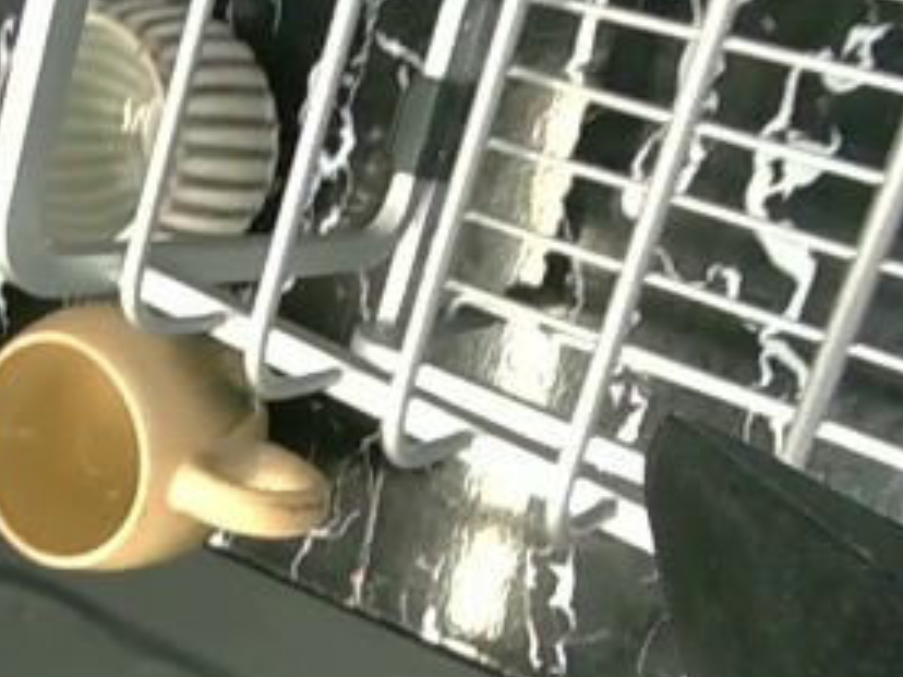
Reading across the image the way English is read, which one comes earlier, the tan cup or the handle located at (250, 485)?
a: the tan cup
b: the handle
a
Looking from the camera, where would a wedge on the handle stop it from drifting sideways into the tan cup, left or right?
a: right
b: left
b
